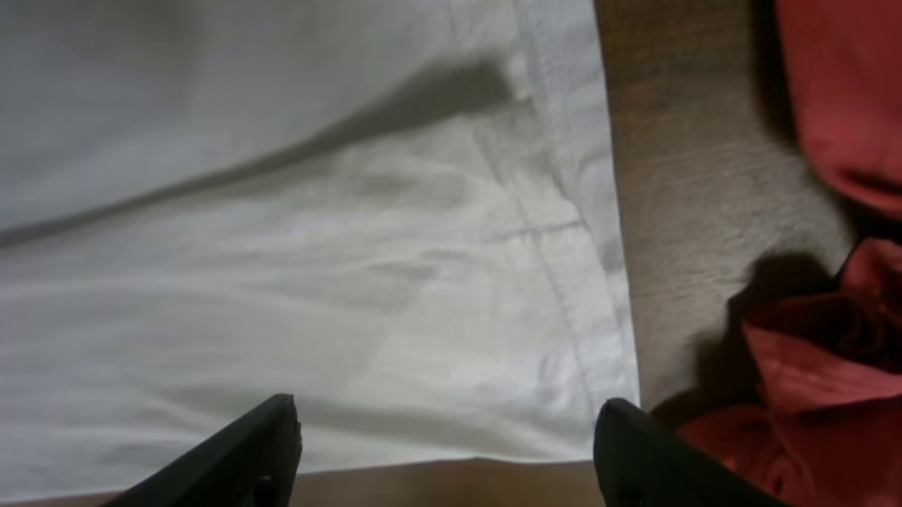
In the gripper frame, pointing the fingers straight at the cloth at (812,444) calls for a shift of 14 centimetres right and 7 centimetres down.
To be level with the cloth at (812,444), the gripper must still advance 5 centimetres.
